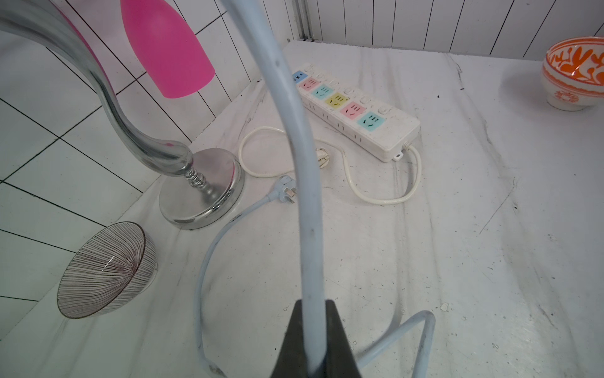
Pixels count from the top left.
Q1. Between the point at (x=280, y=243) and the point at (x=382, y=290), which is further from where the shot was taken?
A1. the point at (x=280, y=243)

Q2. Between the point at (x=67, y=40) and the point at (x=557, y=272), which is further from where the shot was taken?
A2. the point at (x=557, y=272)

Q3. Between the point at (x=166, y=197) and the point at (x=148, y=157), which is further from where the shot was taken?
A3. the point at (x=166, y=197)

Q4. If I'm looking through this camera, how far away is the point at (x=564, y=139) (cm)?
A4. 29.8cm

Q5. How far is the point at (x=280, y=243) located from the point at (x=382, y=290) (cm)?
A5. 14.1cm

